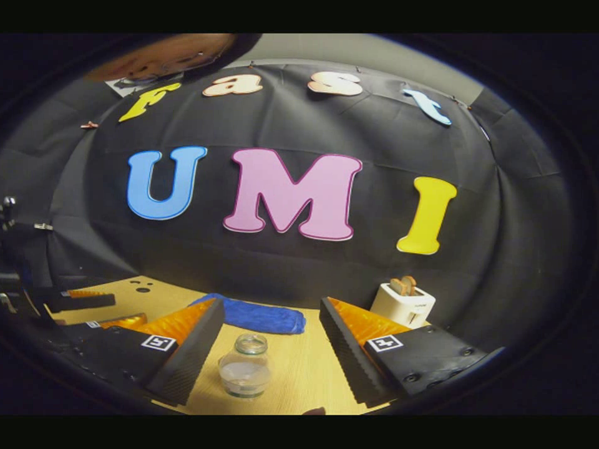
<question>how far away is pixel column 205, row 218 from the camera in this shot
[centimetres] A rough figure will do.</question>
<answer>57 centimetres</answer>
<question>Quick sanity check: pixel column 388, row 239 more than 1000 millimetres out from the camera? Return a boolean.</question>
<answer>False</answer>
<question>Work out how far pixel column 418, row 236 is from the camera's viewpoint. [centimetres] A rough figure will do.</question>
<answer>56 centimetres</answer>
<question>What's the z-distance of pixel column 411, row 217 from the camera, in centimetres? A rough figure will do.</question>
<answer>55 centimetres</answer>
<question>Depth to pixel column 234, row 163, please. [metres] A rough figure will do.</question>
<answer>0.53 metres</answer>
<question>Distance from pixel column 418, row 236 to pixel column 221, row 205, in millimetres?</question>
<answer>680 millimetres</answer>
